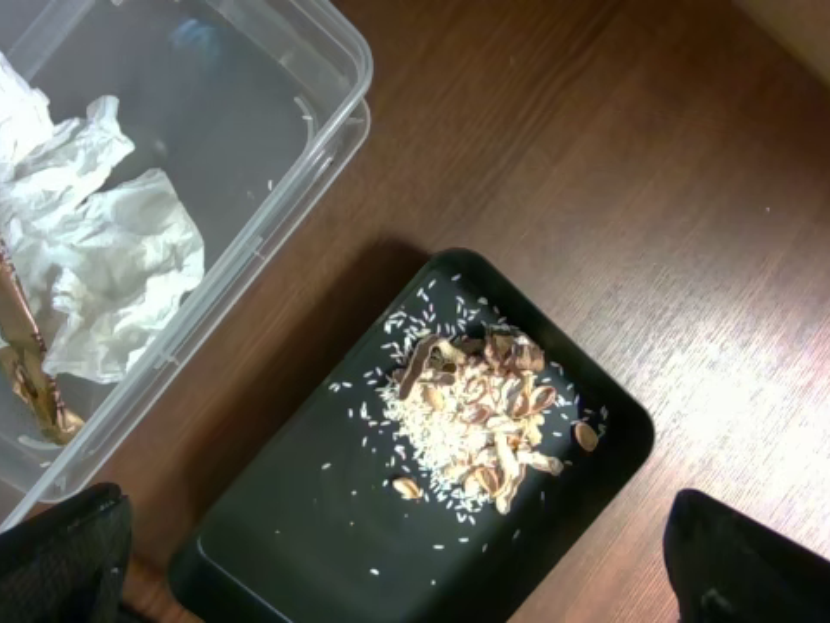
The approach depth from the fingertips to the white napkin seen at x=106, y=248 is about 23.7 centimetres.
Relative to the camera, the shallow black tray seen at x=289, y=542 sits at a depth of 36.8 centimetres.
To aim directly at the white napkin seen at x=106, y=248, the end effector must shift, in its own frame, down.
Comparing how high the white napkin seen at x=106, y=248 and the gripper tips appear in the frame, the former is higher.
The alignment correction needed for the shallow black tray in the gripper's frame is 7.0 centimetres to the left and 22.1 centimetres down.
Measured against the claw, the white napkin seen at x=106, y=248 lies left.
